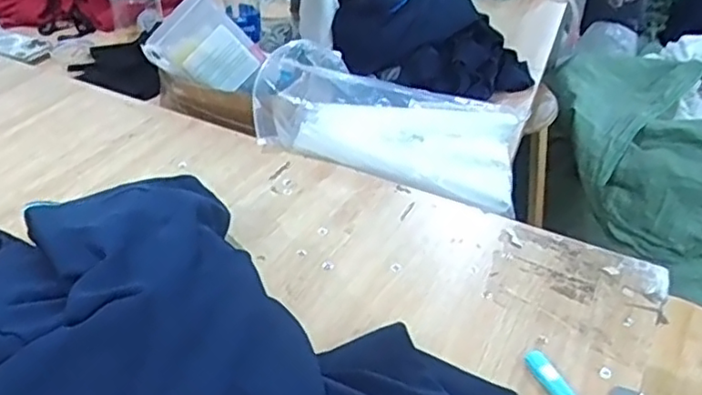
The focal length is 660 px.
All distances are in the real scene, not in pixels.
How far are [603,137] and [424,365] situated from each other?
1117 millimetres

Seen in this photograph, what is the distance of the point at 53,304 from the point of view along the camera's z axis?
1.686 ft

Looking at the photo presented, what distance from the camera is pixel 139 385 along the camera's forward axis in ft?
1.528

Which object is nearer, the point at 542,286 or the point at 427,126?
the point at 542,286

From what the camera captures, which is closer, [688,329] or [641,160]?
[688,329]

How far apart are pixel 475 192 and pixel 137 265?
48.5 cm

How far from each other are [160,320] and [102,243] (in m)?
0.103

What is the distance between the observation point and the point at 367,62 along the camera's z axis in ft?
3.653

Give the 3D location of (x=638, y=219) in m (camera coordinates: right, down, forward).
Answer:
(0.680, 0.053, 1.560)

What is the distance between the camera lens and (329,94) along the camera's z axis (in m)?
1.010

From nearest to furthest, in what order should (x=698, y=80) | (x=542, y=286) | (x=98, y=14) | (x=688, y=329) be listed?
(x=542, y=286) < (x=688, y=329) < (x=98, y=14) < (x=698, y=80)

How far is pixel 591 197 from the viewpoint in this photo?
1561 mm

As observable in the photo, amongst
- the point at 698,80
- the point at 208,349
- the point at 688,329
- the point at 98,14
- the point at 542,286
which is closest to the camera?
the point at 208,349

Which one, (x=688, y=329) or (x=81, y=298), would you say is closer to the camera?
(x=81, y=298)

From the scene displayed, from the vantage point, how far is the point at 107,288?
53.0 cm

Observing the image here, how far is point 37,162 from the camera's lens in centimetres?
89.2

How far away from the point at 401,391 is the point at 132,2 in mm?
949

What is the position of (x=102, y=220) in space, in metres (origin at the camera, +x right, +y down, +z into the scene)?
(-0.221, 0.021, 0.585)

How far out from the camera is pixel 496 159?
3.040 feet

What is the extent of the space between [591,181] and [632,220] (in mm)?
137

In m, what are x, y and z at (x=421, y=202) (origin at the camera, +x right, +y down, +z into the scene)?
(0.091, 0.007, 0.857)

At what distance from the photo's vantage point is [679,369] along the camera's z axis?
89.1cm

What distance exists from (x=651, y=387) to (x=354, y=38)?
688mm
